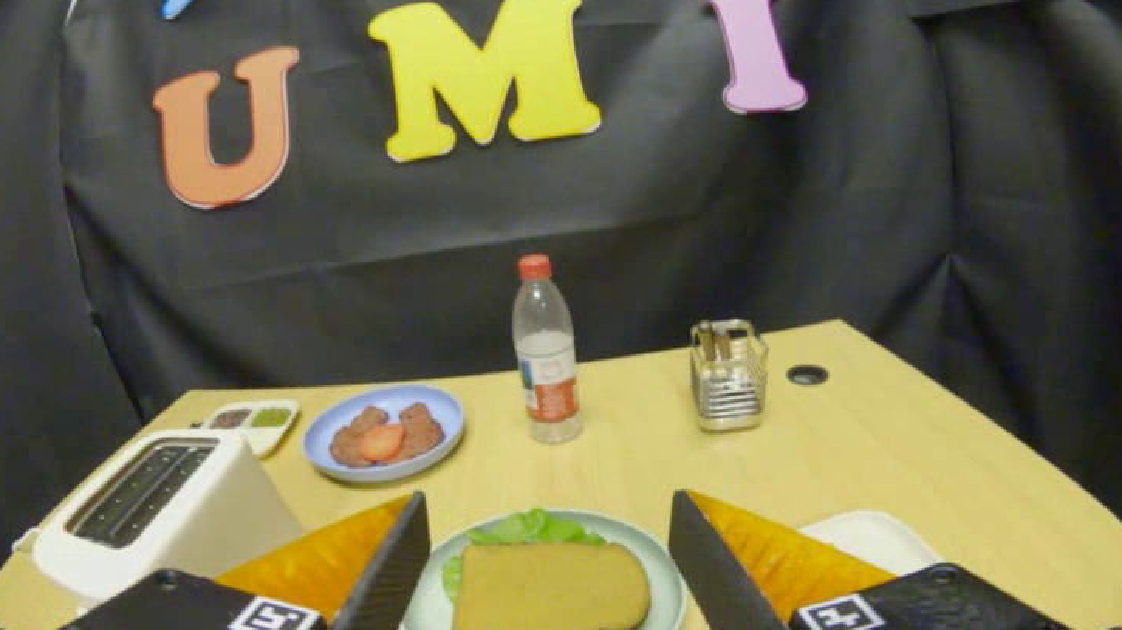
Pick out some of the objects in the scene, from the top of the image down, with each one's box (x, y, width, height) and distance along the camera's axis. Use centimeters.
- colorful foam letter: [153, 46, 146, 163]; 69.5 cm
- plastic bottle: [512, 254, 70, 189]; 48.4 cm
- metal wire basket: [689, 319, 79, 113]; 47.1 cm
- blue plate: [303, 384, 161, 100]; 58.5 cm
- brown meat patty: [393, 402, 51, 59]; 51.7 cm
- white tray: [800, 509, 141, 67]; 28.0 cm

